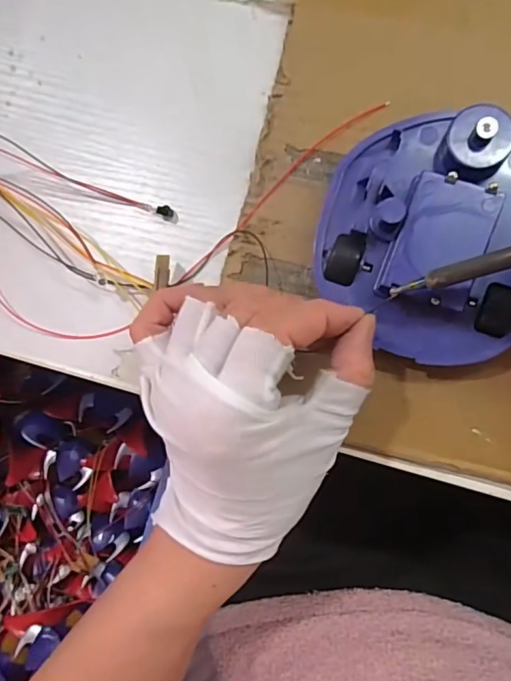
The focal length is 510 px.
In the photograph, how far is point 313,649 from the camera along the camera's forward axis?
0.936 ft

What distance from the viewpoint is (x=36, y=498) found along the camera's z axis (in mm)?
569

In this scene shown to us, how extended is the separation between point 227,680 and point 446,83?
0.354 metres

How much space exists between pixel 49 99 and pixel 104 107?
32mm

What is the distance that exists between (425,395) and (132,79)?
8.94 inches

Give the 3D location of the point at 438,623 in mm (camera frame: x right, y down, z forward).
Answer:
(110, 170, 289)

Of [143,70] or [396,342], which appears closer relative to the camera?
[396,342]

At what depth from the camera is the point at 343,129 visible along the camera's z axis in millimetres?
259

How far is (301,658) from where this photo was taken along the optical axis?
28.4cm

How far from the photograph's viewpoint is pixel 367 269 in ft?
0.775

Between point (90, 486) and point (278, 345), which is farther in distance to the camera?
point (90, 486)

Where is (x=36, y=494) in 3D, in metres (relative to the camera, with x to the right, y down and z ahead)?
(-0.251, 0.179, 0.570)

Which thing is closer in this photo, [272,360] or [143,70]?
[272,360]

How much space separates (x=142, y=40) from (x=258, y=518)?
10.13 inches

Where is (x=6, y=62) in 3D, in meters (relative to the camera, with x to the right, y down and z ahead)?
(-0.138, -0.153, 0.296)

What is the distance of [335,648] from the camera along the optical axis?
11.09 inches

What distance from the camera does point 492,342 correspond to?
0.735ft

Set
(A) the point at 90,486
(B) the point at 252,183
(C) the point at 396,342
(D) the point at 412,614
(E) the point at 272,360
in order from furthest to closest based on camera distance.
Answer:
(A) the point at 90,486, (D) the point at 412,614, (B) the point at 252,183, (C) the point at 396,342, (E) the point at 272,360

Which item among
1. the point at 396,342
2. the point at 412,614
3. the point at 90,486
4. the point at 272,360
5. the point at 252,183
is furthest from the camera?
the point at 90,486

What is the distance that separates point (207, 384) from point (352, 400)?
0.061 meters

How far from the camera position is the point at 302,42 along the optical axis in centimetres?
26.6

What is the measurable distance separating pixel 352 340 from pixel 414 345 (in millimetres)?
43

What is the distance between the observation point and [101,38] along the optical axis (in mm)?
291
